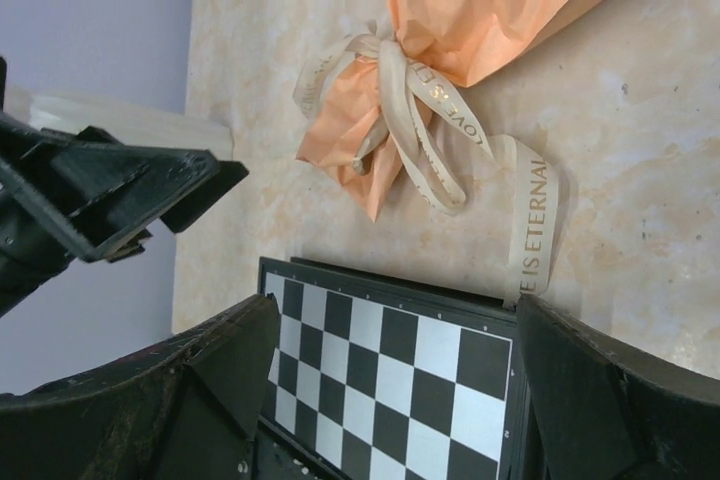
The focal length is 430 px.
* **the cream ribbon @ column 412, row 80 lateral displacement:** Right by 9 mm.
* **distance camera to the cream ribbon @ column 412, row 80:** 287 mm.
